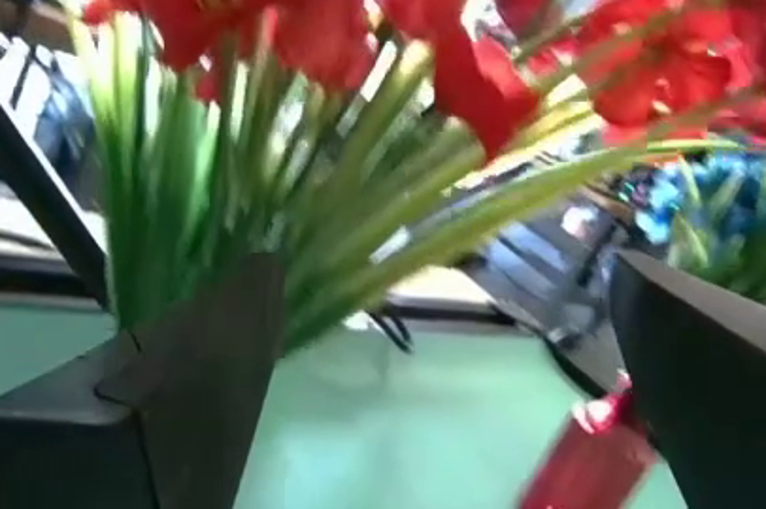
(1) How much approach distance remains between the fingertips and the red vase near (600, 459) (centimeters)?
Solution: 21.0
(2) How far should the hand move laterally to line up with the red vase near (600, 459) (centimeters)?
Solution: right: 11.8
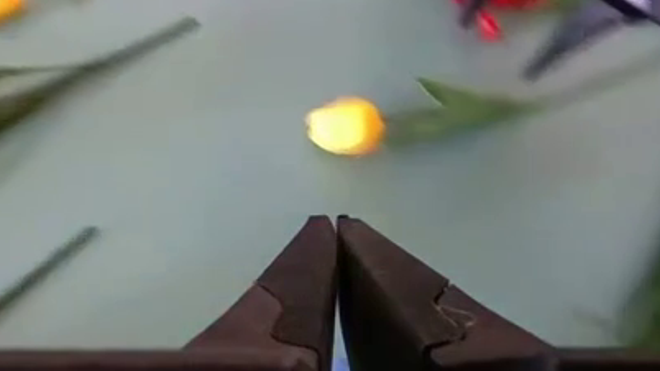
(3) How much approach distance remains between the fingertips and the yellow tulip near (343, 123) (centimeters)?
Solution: 22.3
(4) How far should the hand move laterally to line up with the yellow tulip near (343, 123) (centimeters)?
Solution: right: 2.4
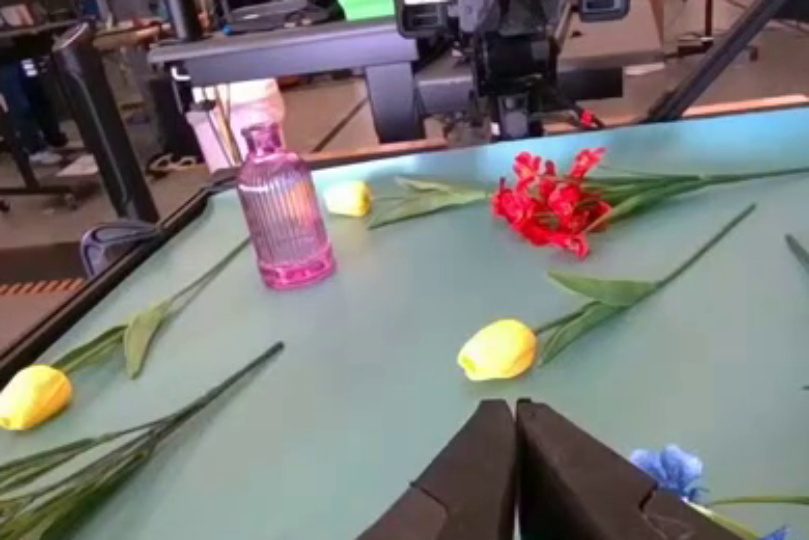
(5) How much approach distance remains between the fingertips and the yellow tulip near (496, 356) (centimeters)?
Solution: 25.4
